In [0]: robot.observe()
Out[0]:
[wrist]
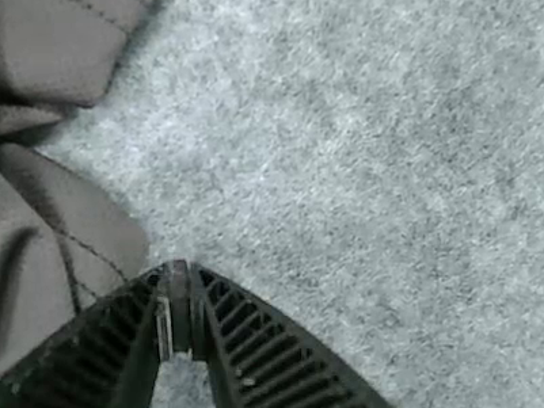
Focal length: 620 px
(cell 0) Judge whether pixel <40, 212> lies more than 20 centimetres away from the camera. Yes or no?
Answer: no
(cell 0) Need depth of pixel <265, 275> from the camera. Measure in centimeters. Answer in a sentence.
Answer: It's 16.9 centimetres away.
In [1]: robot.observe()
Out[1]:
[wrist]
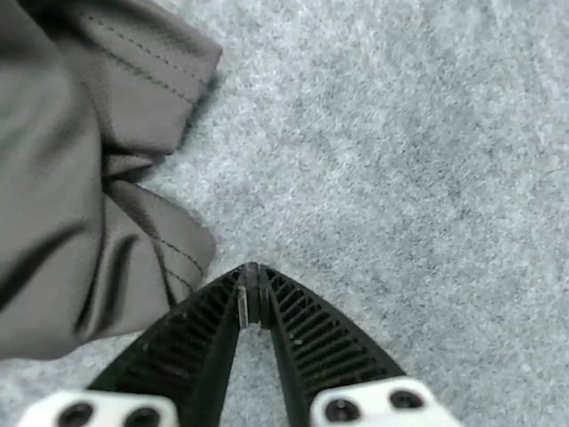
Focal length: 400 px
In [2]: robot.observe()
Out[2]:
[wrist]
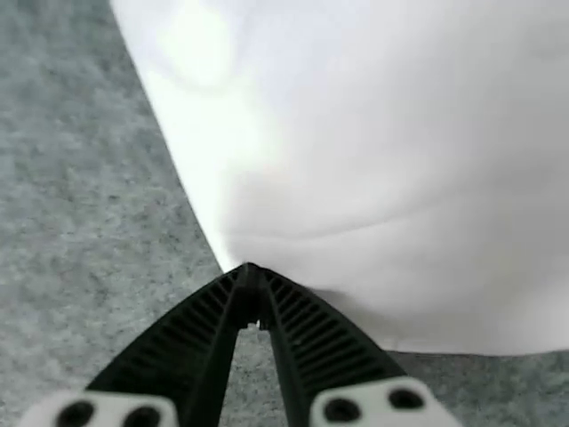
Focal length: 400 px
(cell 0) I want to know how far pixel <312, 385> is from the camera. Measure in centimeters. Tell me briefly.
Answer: Estimated at 9.4 centimetres.
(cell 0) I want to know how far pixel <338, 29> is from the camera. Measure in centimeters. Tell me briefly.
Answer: Roughly 16.2 centimetres from the viewpoint.
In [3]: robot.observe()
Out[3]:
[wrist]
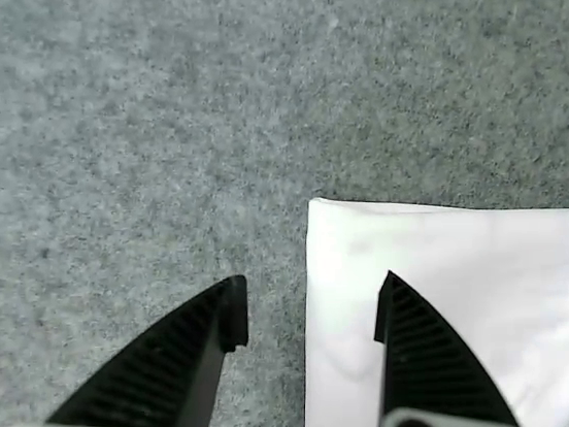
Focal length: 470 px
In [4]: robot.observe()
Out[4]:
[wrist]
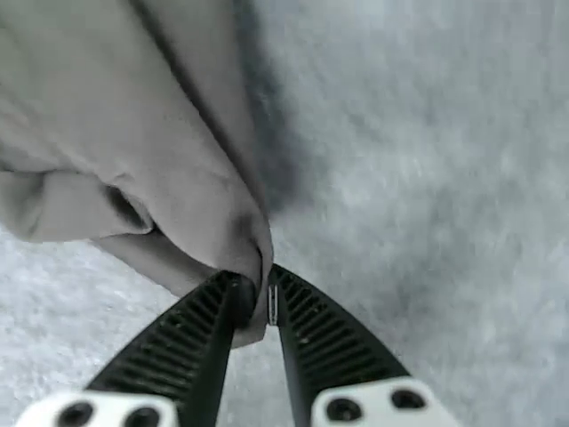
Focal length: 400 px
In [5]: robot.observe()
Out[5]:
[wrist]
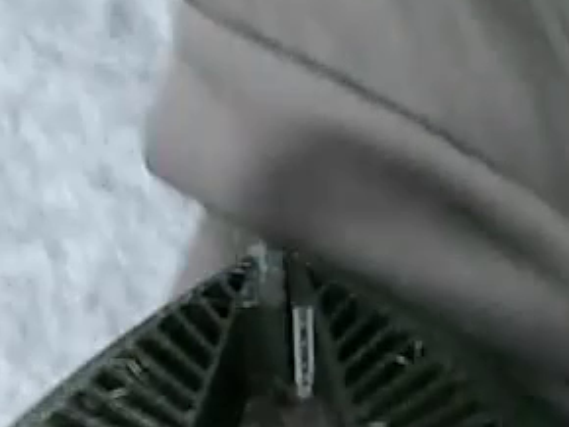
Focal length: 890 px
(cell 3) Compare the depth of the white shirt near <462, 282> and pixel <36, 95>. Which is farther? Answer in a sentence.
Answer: The white shirt near <462, 282> is deeper.
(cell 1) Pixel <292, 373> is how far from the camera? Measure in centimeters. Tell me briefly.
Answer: Roughly 8.6 centimetres from the viewpoint.
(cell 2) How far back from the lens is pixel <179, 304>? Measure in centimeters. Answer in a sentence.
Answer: I'd estimate 10.6 centimetres.
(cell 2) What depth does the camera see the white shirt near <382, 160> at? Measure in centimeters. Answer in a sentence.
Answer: It's 10.9 centimetres away.
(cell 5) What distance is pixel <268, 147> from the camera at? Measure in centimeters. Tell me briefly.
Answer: 13.3 centimetres or so.
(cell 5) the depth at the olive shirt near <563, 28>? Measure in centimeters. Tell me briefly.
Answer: 12.6 centimetres.
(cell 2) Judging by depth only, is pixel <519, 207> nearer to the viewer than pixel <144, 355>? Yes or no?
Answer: no
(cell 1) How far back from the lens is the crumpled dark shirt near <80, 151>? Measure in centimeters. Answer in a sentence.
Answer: It's about 11.7 centimetres away.
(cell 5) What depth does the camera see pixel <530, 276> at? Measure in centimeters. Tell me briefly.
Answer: About 13.2 centimetres.
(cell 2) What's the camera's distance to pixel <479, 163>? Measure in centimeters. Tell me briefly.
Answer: Roughly 10.8 centimetres from the viewpoint.
